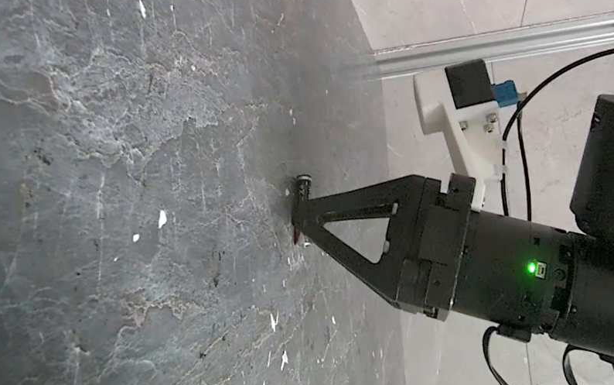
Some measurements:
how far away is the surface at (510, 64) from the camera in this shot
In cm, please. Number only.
82.0
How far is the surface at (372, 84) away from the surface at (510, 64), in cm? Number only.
27.5
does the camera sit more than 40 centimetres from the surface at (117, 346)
No.
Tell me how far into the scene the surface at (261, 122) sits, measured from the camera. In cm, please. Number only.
28.7
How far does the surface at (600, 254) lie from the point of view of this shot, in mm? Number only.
256
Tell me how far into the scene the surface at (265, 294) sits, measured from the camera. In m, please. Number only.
0.271
